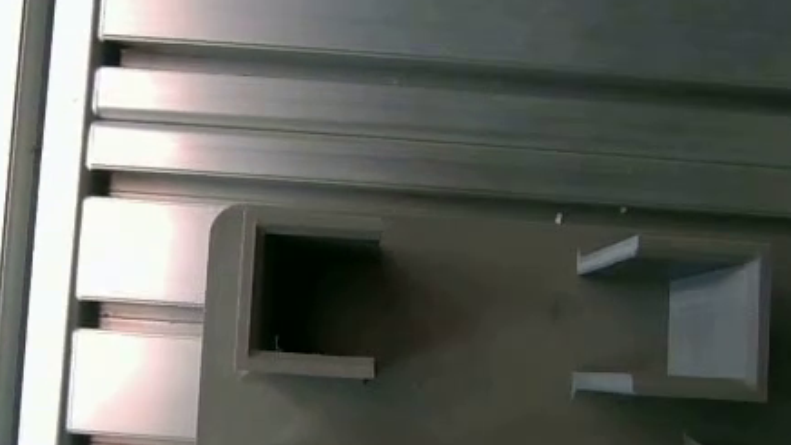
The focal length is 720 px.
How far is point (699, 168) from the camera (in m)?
0.217
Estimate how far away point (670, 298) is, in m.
0.207
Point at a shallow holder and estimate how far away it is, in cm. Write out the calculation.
Position in the image: (715, 278)
Edges: (669, 396), (675, 238)
Size in pixels = sqrt((675 - 669)^2 + (396 - 238)^2) = 158 px
Real size ≈ 3.8 cm
Depth = focal length * real size / size in pixels = 720 * 3.8 / 158 = 17.3 cm
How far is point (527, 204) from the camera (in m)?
0.217
